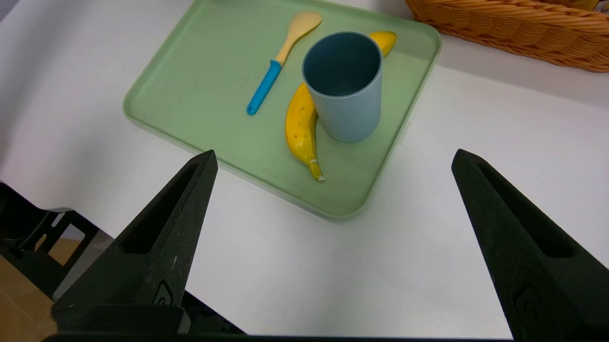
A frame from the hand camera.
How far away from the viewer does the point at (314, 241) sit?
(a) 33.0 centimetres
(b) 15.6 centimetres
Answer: (a) 33.0 centimetres
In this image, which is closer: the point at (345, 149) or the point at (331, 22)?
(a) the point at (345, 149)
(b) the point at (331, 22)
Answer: (a) the point at (345, 149)
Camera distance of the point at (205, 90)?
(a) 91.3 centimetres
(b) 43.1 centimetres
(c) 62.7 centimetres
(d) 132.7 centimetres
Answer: (b) 43.1 centimetres
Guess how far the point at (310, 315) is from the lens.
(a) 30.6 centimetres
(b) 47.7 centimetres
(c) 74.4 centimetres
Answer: (a) 30.6 centimetres
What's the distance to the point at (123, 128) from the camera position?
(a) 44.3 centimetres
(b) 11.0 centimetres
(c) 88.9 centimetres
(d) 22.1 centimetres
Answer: (a) 44.3 centimetres
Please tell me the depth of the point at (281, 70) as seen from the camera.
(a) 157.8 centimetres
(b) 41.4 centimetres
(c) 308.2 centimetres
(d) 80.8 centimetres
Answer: (b) 41.4 centimetres
